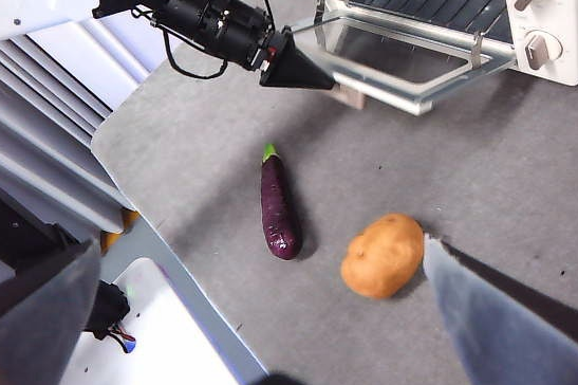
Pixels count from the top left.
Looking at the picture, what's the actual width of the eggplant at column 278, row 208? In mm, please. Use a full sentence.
For the eggplant at column 278, row 208, the width is 40 mm.
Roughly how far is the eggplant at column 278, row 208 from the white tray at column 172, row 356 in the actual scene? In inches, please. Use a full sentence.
The distance of the eggplant at column 278, row 208 from the white tray at column 172, row 356 is about 8.3 in.
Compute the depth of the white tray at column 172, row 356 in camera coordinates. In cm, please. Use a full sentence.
The white tray at column 172, row 356 is at a depth of 55.9 cm.
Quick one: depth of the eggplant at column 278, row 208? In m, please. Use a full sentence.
From where the picture was taken, the eggplant at column 278, row 208 is about 0.564 m away.
